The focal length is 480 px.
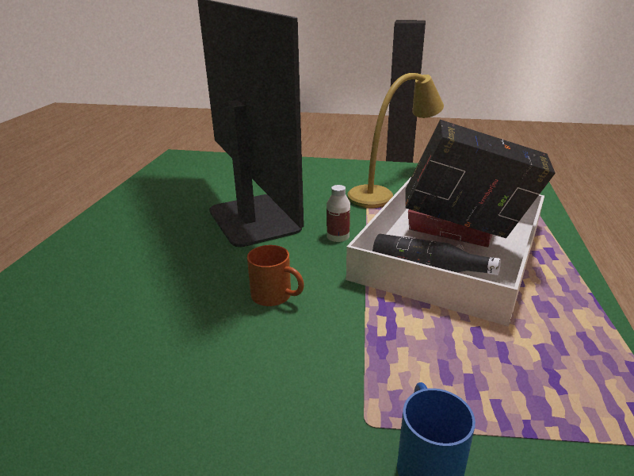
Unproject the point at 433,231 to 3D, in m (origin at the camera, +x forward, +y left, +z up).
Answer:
(1.062, -0.256, 0.015)

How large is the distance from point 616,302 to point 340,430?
570 millimetres

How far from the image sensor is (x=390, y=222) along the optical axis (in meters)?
1.09

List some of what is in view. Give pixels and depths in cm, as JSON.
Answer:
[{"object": "mug", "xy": [271, 278], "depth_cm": 83.6}, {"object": "box", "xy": [477, 179], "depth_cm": 88.5}, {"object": "bottle", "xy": [435, 254], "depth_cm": 88.3}]

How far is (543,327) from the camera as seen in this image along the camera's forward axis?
0.80 meters

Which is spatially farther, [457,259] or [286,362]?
[457,259]

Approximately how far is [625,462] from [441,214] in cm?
50.0

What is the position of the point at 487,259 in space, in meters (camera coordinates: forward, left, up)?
(0.860, -0.305, -0.037)

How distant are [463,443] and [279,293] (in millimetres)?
431

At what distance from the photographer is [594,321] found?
2.669ft

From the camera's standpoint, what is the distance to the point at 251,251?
2.848 feet

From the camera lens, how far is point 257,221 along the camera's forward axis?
44.36 inches

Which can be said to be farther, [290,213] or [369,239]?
[369,239]

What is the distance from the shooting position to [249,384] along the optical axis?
70.4cm

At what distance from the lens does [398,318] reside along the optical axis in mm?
827

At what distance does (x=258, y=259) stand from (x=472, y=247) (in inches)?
18.08

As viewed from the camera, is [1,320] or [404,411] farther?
[1,320]

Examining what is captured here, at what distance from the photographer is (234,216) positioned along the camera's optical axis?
115.3 cm
